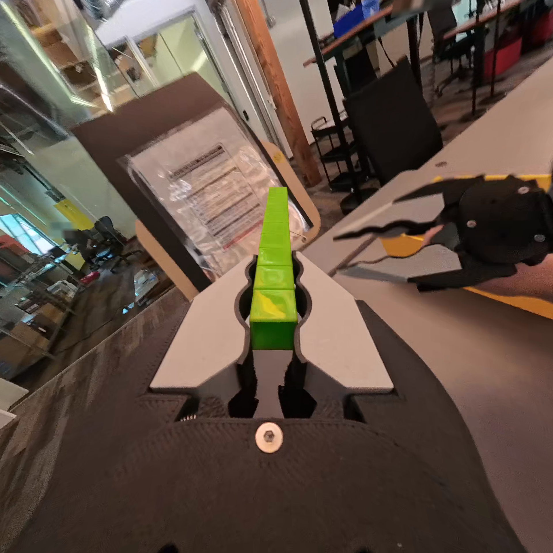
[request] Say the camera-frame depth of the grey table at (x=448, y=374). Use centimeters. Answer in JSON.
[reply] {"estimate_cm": 32.9}
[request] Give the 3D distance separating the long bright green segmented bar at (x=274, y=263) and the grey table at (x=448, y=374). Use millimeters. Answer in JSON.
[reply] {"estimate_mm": 351}
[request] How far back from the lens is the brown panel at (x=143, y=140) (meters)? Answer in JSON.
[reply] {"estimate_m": 0.427}
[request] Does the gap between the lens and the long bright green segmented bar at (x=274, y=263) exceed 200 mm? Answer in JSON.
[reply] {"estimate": false}
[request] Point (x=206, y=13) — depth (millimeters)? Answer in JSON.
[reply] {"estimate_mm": 3079}
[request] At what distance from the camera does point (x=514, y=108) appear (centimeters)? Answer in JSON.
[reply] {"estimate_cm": 89.2}
